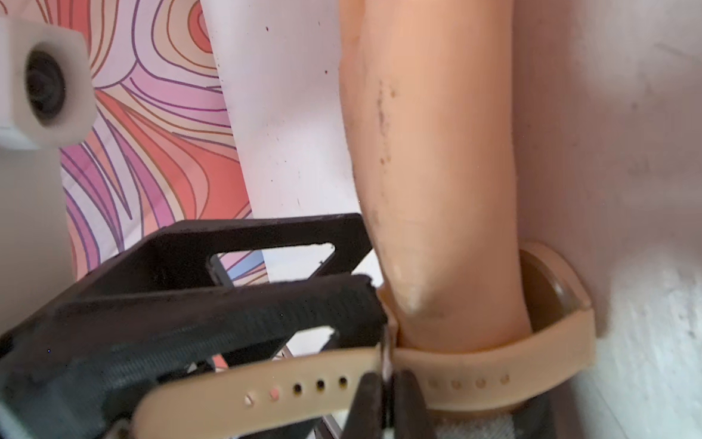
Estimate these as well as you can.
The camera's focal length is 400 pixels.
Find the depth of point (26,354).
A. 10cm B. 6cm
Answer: A. 10cm
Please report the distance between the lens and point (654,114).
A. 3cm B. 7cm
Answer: B. 7cm
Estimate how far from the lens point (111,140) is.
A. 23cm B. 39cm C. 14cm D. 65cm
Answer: D. 65cm
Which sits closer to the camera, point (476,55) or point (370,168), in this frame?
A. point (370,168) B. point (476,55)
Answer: B. point (476,55)
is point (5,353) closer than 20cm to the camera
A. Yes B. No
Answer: A. Yes
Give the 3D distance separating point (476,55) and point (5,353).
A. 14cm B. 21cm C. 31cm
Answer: A. 14cm
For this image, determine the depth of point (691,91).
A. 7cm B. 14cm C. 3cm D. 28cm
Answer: A. 7cm
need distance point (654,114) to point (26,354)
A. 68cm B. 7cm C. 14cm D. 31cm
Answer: C. 14cm
